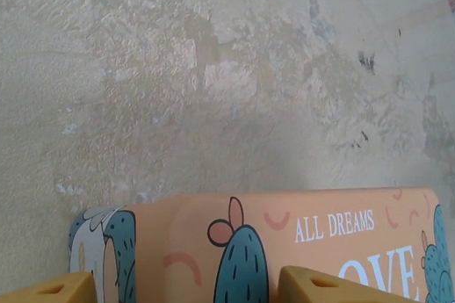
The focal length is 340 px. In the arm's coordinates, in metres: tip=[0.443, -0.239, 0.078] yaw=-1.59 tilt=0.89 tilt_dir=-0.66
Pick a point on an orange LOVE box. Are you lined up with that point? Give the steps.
Orange LOVE box: at (185, 268)
Where the gripper would land if lowered straight down: (183, 283)
Gap right in the picture ≈ -0.010 m
Gap up in the picture ≈ 0.006 m
Picture right, in the arm's axes = (cos(yaw), sin(yaw)) = (cos(-1.59), sin(-1.59)) = (-0.019, -1.000)
Picture up, in the arm's axes = (-sin(yaw), cos(yaw)) = (1.000, -0.019)
Move = gap right × picture right + gap up × picture up = -0.010 × (-0.019, -1.000) + 0.006 × (1.000, -0.019) = (0.006, 0.010) m
New position = tip + move = (0.443, -0.239) + (0.006, 0.010) = (0.449, -0.229) m
Length of the move = √(0.006² + 0.010²) = 0.012 m
Lined up (within 0.02 m)? 0.012 < 0.02, so yes
